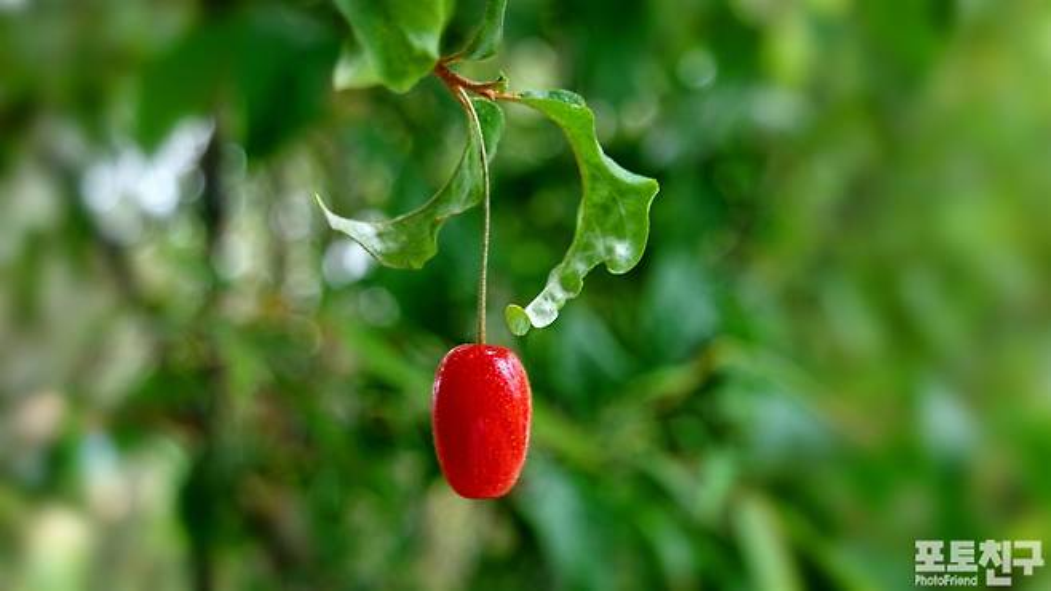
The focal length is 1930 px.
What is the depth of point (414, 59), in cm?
19.2
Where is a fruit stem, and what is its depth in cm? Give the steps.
Location: (486, 208)
Edge pixels: (460, 87), (483, 342)
Apparent span = √((483 − 460)² + (342 − 87)²) = 256 px
Physical span ≈ 2.7 cm
Distance from the camera = focal length × physical span ÷ apparent span = 1930 × 2.7 ÷ 256 = 20.4 cm
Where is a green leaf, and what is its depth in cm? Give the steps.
Location: (594, 216)
Edge pixels: (553, 321), (585, 104)
Apparent span = √((585 − 553)² + (321 − 104)²) = 219 px
Physical span ≈ 2.2 cm
Distance from the camera = focal length × physical span ÷ apparent span = 1930 × 2.2 ÷ 219 = 19.4 cm
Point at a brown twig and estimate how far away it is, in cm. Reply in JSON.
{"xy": [471, 83], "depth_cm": 19.4}
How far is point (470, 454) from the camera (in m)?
0.20
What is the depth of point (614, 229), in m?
0.20
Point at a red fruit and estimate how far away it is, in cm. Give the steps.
Location: (481, 419)
Edge pixels: (481, 345), (481, 497)
Apparent span = 497 − 345 = 152 px
Physical span ≈ 1.6 cm
Distance from the camera = focal length × physical span ÷ apparent span = 1930 × 1.6 ÷ 152 = 20.3 cm
